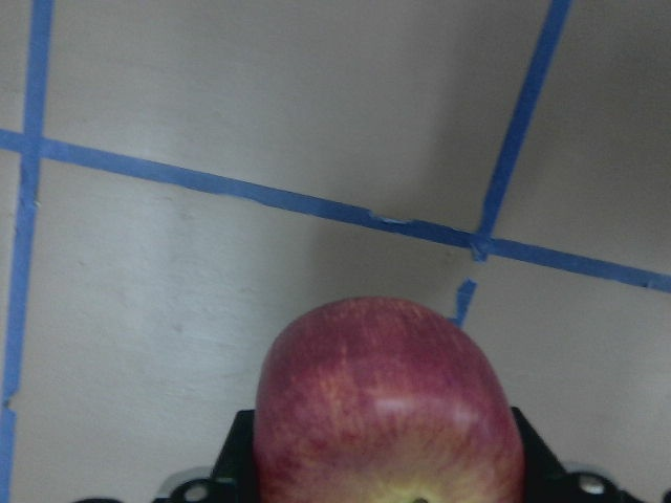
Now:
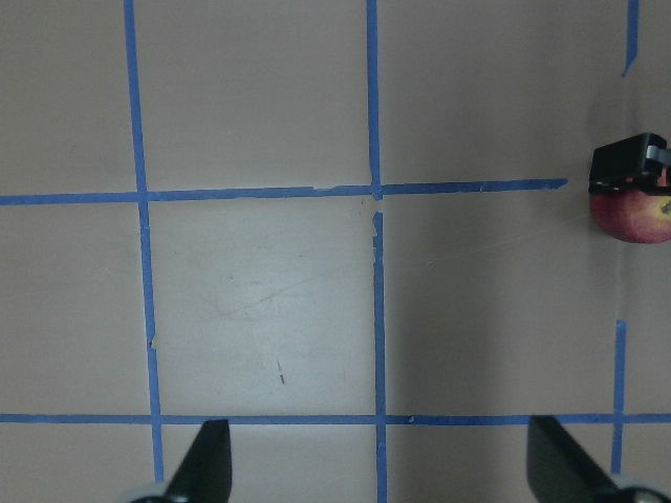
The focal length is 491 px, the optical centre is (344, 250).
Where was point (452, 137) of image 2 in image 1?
[603, 202]
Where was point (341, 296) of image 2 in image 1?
hidden
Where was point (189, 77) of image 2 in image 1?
out of view
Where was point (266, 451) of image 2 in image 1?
out of view
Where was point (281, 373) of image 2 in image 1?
hidden
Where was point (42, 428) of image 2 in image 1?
out of view
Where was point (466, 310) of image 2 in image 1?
hidden
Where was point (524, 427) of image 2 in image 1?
out of view
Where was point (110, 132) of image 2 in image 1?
out of view
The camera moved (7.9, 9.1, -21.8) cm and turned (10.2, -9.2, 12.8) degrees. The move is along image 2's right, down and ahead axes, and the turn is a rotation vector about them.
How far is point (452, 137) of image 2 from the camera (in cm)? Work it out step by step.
Same point in image 1: (603, 202)
Lens distortion: small
With the camera's turn undone = (603, 202) rotated by (-10.2, 9.2, -12.8) degrees = (700, 218)
Parallax in x = 700 - 452 = 248 px
Pixels from centre = 700 - 344 = 356 px
Depth = (focal length × move right - pixels from centre × move ahead) / parallax = (491 × 7.9 - 356 × (-21.8)) / 248 = (3878.9 - (-7760.8)) / 248 = 11639.7 / 248 = 46.9 cm
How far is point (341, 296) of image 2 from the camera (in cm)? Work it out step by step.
Same point in image 1: hidden, so can't triangulate
Estimated depth ≈ 50.2 cm
